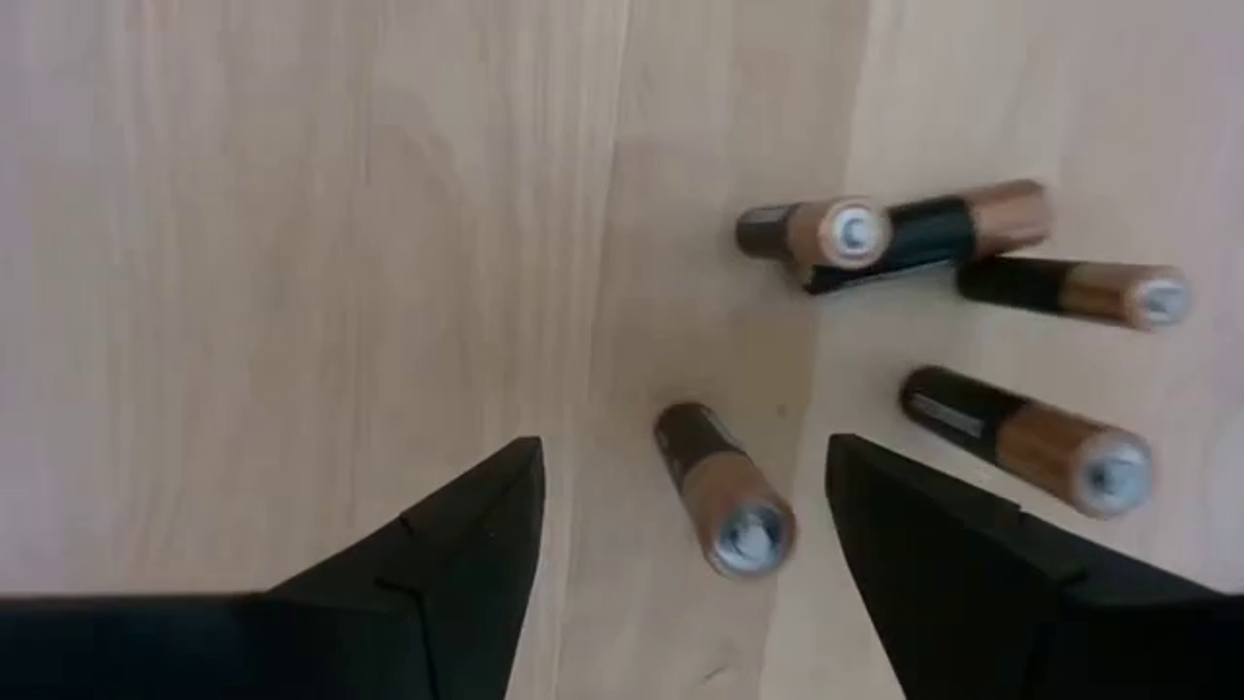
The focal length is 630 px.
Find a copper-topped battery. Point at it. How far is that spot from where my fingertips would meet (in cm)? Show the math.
Where the fingertips would meet: pixel (686, 461), depth: about 10.9 cm
Copper-topped battery: pixel (1112, 292), depth: about 9.1 cm
Ahead = object depth - fingertip depth = 9.1 - 10.9 = -1.8 cm
Right of the fingertips: about 6.1 cm
Down from the fingertips: about -2.8 cm
Total distance = sqrt(ahead^2 + right^2 + down^2) = sqrt((-1.8)^2 + 6.1^2 + (-2.8)^2) = 6.9 cm
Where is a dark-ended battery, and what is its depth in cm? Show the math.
Position in the image: (974, 224)
Edge pixels: (913, 204), (926, 266)
Size in pixels = sqrt((926 - 913)^2 + (266 - 204)^2) = 63 px
Actual size: about 1.2 cm
Distance from the camera = focal length * actual size / size in pixels = 630 * 1.2 / 63 = 12.0 cm
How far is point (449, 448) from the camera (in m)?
0.122
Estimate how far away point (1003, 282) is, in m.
0.112
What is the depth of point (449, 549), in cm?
6.5
